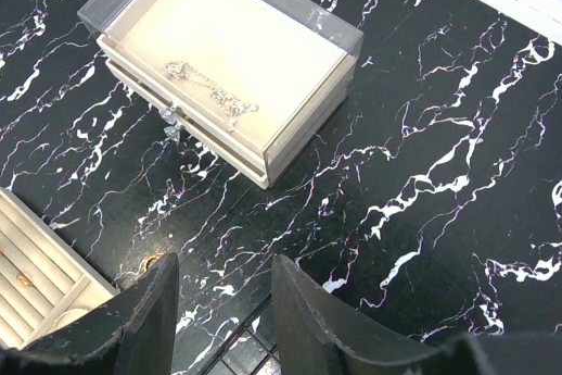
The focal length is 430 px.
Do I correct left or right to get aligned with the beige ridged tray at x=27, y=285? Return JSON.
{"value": "left"}
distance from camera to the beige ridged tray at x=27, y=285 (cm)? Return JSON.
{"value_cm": 44.1}
